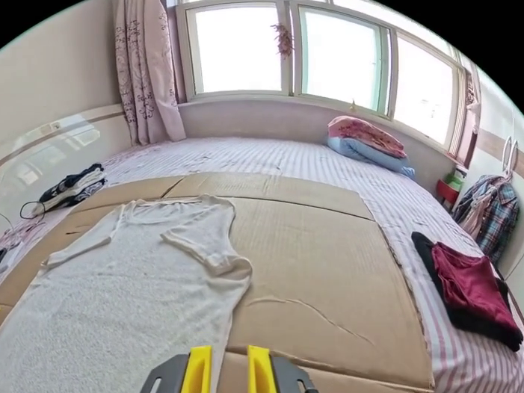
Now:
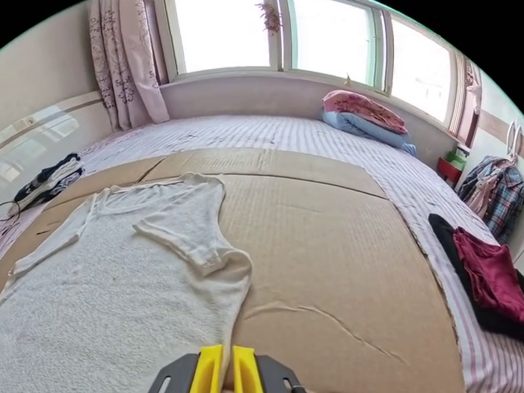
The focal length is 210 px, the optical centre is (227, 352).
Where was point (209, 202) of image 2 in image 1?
[222, 220]
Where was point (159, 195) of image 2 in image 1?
[180, 211]
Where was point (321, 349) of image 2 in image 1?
[301, 328]
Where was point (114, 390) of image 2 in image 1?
[143, 351]
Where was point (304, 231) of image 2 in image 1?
[296, 246]
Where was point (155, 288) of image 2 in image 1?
[179, 282]
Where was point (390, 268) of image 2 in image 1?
[365, 275]
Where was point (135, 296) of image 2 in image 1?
[163, 287]
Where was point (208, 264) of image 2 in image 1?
[220, 267]
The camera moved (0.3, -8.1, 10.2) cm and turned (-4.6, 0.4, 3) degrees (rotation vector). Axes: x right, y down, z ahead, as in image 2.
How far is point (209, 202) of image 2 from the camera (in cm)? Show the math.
Same point in image 1: (222, 220)
Lens distortion: too large to triangulate
Depth ≈ 45.8 cm
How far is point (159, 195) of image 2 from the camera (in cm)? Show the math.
Same point in image 1: (180, 211)
Lens distortion: too large to triangulate
Depth ≈ 51.6 cm
